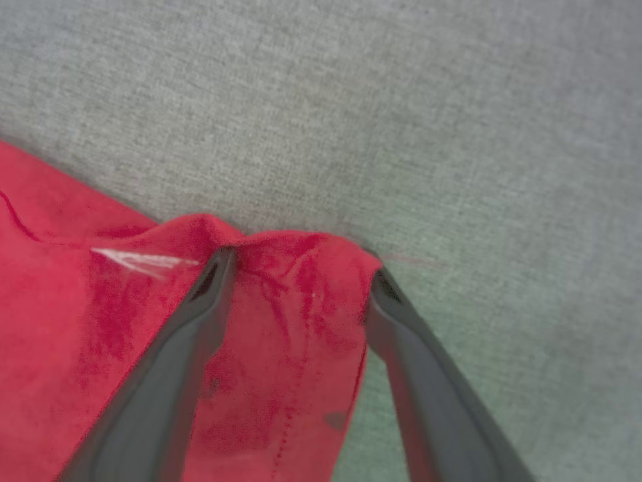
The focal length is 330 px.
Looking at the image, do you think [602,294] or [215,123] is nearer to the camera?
[215,123]

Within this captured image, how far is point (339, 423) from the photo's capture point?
0.105m

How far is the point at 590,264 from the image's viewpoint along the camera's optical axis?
0.111 m

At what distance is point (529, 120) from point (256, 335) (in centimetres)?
10.5

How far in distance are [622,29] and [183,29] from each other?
0.134m

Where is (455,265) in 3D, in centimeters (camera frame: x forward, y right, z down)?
(10.5, 4.1, 0.7)

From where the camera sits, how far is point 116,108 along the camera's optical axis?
0.286ft

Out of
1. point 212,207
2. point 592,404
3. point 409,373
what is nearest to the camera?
point 409,373

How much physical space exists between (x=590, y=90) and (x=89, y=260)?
15.9cm

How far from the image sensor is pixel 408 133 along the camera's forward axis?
0.322ft

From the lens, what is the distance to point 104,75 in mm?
86

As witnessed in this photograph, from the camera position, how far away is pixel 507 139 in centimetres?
10.2

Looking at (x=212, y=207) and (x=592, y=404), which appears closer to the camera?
(x=212, y=207)

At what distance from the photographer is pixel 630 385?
12.1cm

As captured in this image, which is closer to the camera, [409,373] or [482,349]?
[409,373]

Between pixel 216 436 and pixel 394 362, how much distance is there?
64mm

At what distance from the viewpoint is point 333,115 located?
95 mm

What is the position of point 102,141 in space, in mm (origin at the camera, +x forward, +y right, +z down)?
(88, -63, -29)

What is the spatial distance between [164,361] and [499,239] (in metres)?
0.100

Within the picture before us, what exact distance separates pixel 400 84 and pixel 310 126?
0.029 meters

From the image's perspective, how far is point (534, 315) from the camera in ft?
0.365

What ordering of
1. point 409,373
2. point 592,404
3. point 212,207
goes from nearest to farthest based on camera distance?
point 409,373, point 212,207, point 592,404

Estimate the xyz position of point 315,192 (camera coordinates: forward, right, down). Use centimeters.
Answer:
(9.7, -0.2, -1.4)
